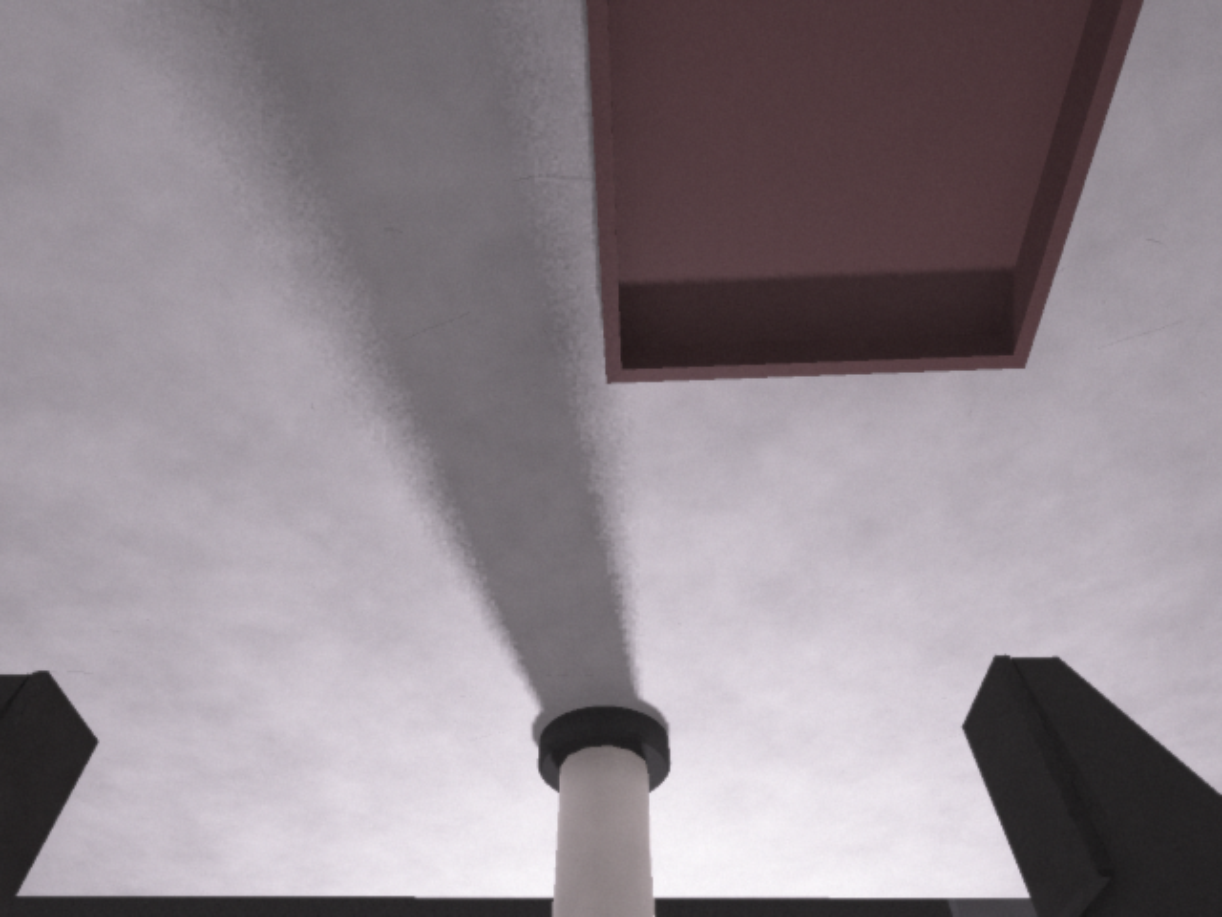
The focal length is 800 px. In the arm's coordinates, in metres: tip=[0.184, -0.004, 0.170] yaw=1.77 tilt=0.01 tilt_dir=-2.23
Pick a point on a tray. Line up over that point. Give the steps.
Tray: pixel (839, 178)
Where the gripper would land: (580, 112)
Offset right in the picture: about 0.100 m
Offset up in the picture: about -0.024 m
Picture right, in the arm's axes = (cos(yaw), sin(yaw)) = (cos(1.77), sin(1.77)) = (-0.198, 0.980)
Picture up, in the arm's axes = (-sin(yaw), cos(yaw)) = (-0.980, -0.198)
Move = offset right * picture right + offset up * picture up = 0.100 * (-0.198, 0.980) + (-0.024) * (-0.980, -0.198) = (0.004, 0.103) m
Target = tip + move = (0.184, -0.004) + (0.004, 0.103) = (0.188, 0.099) m
Distance to move = sqrt(0.004^2 + 0.103^2) = 0.103 m
Already lined up (within 0.02 m)? 0.103 >= 0.02, so no
